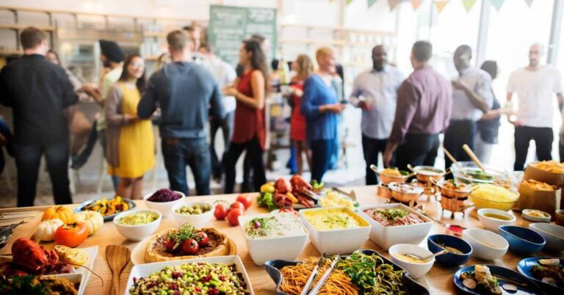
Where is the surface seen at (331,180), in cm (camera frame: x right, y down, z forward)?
(67, 44, 494)

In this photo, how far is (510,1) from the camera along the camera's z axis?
3193mm

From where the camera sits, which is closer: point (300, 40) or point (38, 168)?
point (38, 168)

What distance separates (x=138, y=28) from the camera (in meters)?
4.04

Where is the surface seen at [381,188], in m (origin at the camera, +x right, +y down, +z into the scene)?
(0.54, 0.22, 1.96)

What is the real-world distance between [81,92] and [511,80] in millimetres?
3988

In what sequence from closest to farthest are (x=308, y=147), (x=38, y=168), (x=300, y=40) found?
(x=38, y=168)
(x=308, y=147)
(x=300, y=40)

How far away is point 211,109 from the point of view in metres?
3.24

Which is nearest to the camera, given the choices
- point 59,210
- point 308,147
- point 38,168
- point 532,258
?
point 532,258

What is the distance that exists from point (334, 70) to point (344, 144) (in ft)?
5.16

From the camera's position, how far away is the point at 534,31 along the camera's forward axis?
3238 millimetres

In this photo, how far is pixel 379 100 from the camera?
3682mm

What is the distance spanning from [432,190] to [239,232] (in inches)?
45.2

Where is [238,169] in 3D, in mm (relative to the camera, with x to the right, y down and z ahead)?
(-589, 302, 4898)

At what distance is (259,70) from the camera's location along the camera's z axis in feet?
11.0

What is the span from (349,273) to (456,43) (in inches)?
132

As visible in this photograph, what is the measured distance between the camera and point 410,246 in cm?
128

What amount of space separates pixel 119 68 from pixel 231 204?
2.35 metres

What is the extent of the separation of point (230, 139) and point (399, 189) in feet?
9.19

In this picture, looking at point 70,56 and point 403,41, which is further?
point 403,41

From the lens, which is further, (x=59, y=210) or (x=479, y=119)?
(x=479, y=119)

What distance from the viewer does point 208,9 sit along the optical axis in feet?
14.0

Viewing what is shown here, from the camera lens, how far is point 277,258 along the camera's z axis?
49.0 inches
